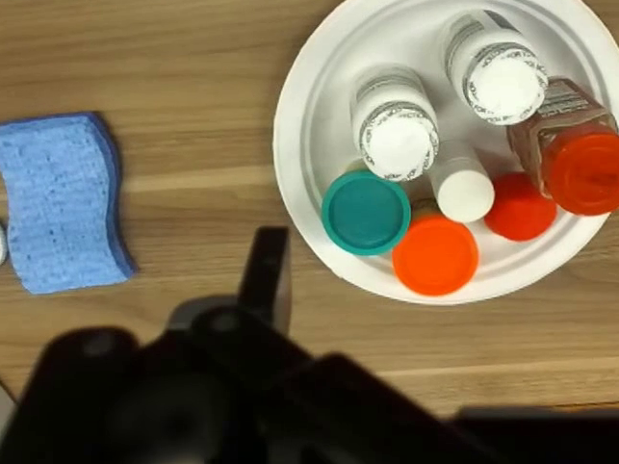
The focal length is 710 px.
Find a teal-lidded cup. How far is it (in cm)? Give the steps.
Position in the image: (365, 214)
Endpoints: (323, 195), (404, 232)
Apparent size = sqrt((404 - 323)^2 + (232 - 195)^2) = 89 px
True size: about 5.1 cm
Depth = focal length * true size / apparent size = 710 * 5.1 / 89 = 40.7 cm
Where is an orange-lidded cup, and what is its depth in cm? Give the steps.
Position in the image: (435, 255)
Endpoints: (413, 291), (460, 223)
Apparent size = sqrt((460 - 413)^2 + (291 - 223)^2) = 83 px
True size: about 5.0 cm
Depth = focal length * true size / apparent size = 710 * 5.0 / 83 = 42.8 cm
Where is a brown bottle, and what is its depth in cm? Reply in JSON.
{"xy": [589, 173], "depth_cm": 33.7}
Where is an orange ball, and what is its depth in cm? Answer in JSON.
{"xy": [522, 208], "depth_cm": 41.6}
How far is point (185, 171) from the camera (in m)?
0.45
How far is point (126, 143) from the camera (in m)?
0.44
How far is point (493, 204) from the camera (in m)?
0.42
